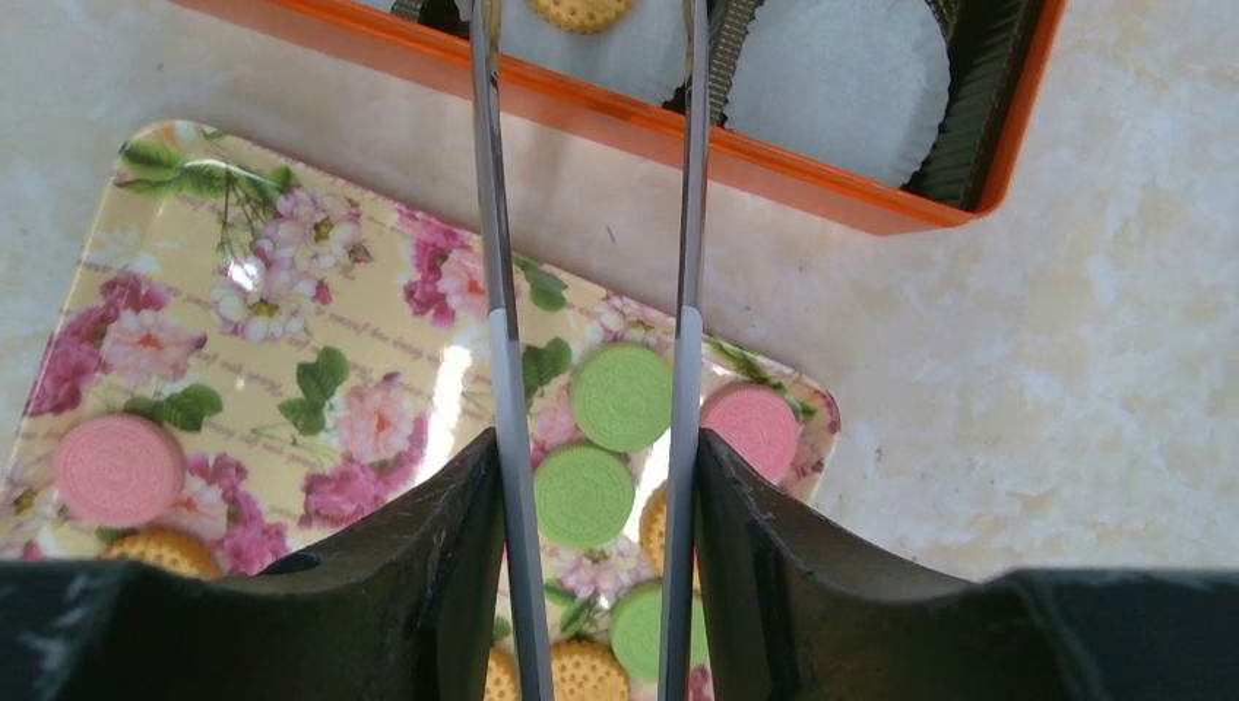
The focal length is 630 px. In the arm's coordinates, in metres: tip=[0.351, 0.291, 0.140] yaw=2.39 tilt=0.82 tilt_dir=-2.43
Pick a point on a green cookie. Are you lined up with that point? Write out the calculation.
Green cookie: at (621, 383)
Where the gripper would land if it went straight down: (577, 391)
Error right in the image ≈ 0.018 m
Error up in the image ≈ 0.003 m
Image right, in the arm's axes = (cos(yaw), sin(yaw)) = (cos(2.39), sin(2.39)) = (-0.731, 0.683)
Image up, in the arm's axes = (-sin(yaw), cos(yaw)) = (-0.683, -0.731)
Move = error right × image right + error up × image up = 0.018 × (-0.731, 0.683) + 0.003 × (-0.683, -0.731) = (-0.015, 0.010) m
Goal = tip + move = (0.351, 0.291) + (-0.015, 0.010) = (0.336, 0.301) m
Distance to move = √((-0.015)² + 0.010²) = 0.018 m
Lined up (within 0.02 m)? 0.018 < 0.02, so yes
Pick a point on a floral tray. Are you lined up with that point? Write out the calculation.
Floral tray: at (272, 322)
Where the gripper would land if it went straight down: (577, 391)
Error right in the image ≈ -0.119 m
Error up in the image ≈ 0.028 m
Image right, in the arm's axes = (cos(yaw), sin(yaw)) = (cos(2.39), sin(2.39)) = (-0.731, 0.683)
Image up, in the arm's axes = (-sin(yaw), cos(yaw)) = (-0.683, -0.731)
Move = error right × image right + error up × image up = -0.119 × (-0.731, 0.683) + 0.028 × (-0.683, -0.731) = (0.068, -0.102) m
Goal = tip + move = (0.351, 0.291) + (0.068, -0.102) = (0.419, 0.189) m
Distance to move = √(0.068² + (-0.102)²) = 0.123 m
Lined up (within 0.02 m)? 0.123 ≥ 0.02, so no
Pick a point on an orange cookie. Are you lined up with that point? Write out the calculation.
Orange cookie: at (165, 548)
Where the gripper would land if it went straight down: (577, 391)
Error right in the image ≈ -0.159 m
Error up in the image ≈ -0.060 m
Image right, in the arm's axes = (cos(yaw), sin(yaw)) = (cos(2.39), sin(2.39)) = (-0.731, 0.683)
Image up, in the arm's axes = (-sin(yaw), cos(yaw)) = (-0.683, -0.731)
Move = error right × image right + error up × image up = -0.159 × (-0.731, 0.683) + (-0.060) × (-0.683, -0.731) = (0.157, -0.065) m
Goal = tip + move = (0.351, 0.291) + (0.157, -0.065) = (0.508, 0.226) m
Distance to move = √(0.157² + (-0.065)²) = 0.170 m
Lined up (within 0.02 m)? 0.170 ≥ 0.02, so no
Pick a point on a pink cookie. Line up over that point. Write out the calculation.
Pink cookie: at (117, 459)
Where the gripper would land if it went straight down: (577, 391)
Error right in the image ≈ -0.176 m
Error up in the image ≈ -0.025 m
Image right, in the arm's axes = (cos(yaw), sin(yaw)) = (cos(2.39), sin(2.39)) = (-0.731, 0.683)
Image up, in the arm's axes = (-sin(yaw), cos(yaw)) = (-0.683, -0.731)
Move = error right × image right + error up × image up = -0.176 × (-0.731, 0.683) + (-0.025) × (-0.683, -0.731) = (0.146, -0.102) m
Goal = tip + move = (0.351, 0.291) + (0.146, -0.102) = (0.497, 0.189) m
Distance to move = √(0.146² + (-0.102)²) = 0.178 m
Already lined up (within 0.02 m)? 0.178 ≥ 0.02, so no
